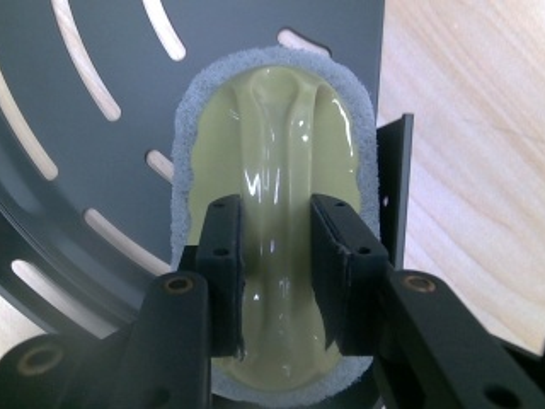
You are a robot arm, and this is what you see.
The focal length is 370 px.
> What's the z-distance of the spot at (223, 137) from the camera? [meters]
The z-distance from the camera to the spot at (223, 137) is 0.116 m.
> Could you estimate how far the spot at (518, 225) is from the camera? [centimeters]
The z-distance from the camera to the spot at (518, 225) is 18.2 cm.
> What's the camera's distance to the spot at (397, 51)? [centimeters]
The estimated depth of the spot at (397, 51) from the camera is 17.1 cm.
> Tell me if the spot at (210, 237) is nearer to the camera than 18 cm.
Yes.
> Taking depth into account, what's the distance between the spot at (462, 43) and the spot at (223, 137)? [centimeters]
Measured point to point, the spot at (462, 43) and the spot at (223, 137) are 12.6 cm apart.
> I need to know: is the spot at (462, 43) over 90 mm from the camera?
Yes.
